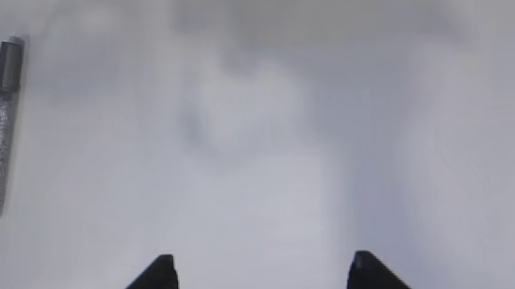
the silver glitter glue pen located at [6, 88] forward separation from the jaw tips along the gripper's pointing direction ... 7.9in.
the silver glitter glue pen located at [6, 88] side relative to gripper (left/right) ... Left.
